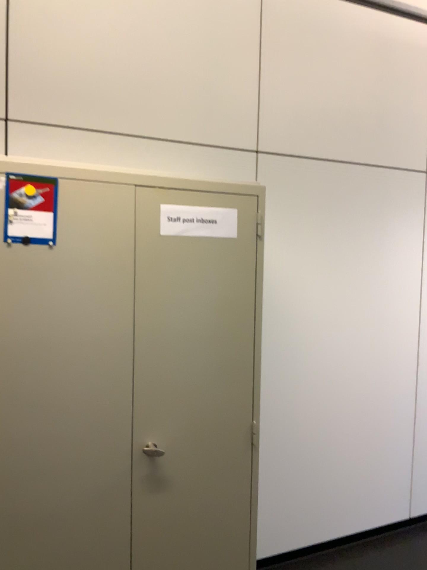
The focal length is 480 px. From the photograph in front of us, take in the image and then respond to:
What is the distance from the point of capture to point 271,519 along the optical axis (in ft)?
8.16

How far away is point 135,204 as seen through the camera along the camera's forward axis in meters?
1.60

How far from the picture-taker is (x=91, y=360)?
156 cm

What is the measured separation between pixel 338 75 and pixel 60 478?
228 centimetres

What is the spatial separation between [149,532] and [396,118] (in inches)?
95.3

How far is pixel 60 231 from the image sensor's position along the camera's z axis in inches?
59.1

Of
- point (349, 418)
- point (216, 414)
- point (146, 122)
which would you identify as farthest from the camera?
point (349, 418)

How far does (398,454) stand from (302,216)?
61.1 inches

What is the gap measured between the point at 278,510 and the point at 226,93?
2115 mm

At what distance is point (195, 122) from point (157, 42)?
1.23 ft

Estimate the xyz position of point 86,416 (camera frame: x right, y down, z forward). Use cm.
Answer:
(-41, 45, 157)

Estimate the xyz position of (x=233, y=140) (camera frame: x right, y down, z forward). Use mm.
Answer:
(100, -664, 2293)

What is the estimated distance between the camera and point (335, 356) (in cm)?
262

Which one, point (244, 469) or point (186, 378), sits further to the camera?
point (244, 469)

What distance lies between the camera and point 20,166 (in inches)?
57.8

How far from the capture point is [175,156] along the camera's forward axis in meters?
2.16

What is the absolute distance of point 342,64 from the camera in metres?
2.52

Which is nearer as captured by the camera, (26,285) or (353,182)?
(26,285)

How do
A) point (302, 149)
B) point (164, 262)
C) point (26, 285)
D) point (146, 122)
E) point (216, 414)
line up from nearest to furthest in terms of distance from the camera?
point (26, 285)
point (164, 262)
point (216, 414)
point (146, 122)
point (302, 149)

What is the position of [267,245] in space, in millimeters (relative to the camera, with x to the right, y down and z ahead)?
(272, -170, 2396)

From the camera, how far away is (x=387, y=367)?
278 cm

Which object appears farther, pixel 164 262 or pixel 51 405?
pixel 164 262

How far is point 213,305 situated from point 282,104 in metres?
1.21
